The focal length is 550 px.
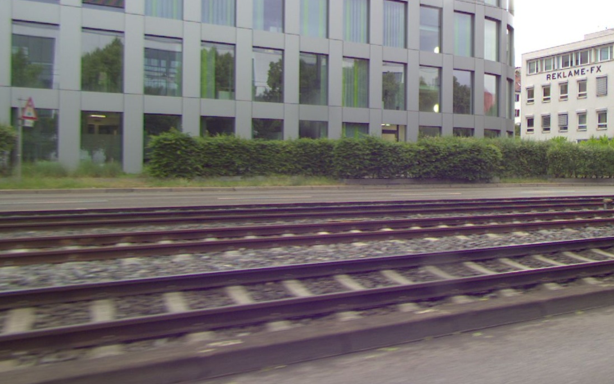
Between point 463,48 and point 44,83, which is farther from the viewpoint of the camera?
point 463,48

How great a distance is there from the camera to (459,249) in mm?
7459

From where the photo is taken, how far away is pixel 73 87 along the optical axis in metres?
25.8

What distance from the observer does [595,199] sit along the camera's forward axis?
50.9ft

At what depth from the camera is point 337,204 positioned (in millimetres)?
14405

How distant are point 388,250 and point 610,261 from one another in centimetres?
299

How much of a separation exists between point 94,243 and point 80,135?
1876cm

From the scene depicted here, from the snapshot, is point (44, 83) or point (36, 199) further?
point (44, 83)

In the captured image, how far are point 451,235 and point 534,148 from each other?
21.0 m

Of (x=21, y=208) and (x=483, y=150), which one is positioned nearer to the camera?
(x=21, y=208)

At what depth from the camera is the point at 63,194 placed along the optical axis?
56.5 ft

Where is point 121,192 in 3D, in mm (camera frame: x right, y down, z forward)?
(-5450, -34, 17850)

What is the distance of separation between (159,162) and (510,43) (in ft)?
86.5

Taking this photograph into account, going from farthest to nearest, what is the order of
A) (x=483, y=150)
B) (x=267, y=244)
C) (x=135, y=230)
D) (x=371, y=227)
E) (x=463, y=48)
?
(x=463, y=48)
(x=483, y=150)
(x=371, y=227)
(x=135, y=230)
(x=267, y=244)

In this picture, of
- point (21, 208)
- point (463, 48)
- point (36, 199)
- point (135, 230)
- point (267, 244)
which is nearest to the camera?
point (267, 244)

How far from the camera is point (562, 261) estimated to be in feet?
23.8

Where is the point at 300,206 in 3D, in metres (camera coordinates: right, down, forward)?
(-0.12, 0.35, 14.05)

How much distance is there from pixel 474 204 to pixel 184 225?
7.52 metres

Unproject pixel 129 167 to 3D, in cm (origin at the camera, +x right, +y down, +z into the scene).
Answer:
(-791, -113, 2680)

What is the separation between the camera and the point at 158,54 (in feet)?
108

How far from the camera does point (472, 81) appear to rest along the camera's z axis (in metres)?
33.7

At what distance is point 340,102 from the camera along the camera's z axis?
30.6 meters

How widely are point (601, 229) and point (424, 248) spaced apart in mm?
4428
